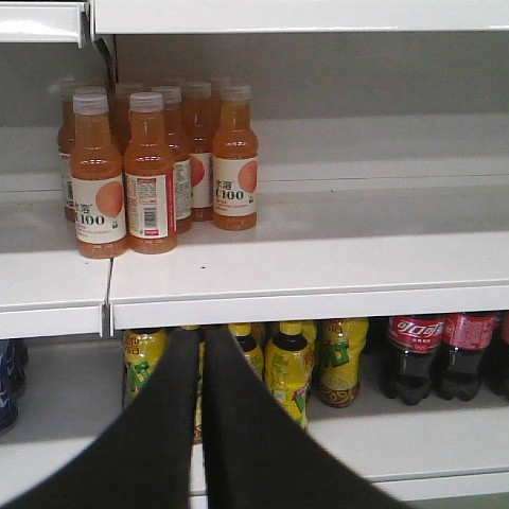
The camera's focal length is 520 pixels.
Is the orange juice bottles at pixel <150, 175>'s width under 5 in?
yes

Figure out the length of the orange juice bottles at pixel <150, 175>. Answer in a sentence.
It's about 7.8 in long.

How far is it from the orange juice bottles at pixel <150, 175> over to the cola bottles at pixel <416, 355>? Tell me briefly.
Somewhere around 19.5 in.

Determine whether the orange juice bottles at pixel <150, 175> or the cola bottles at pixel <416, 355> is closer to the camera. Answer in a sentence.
The orange juice bottles are closest.

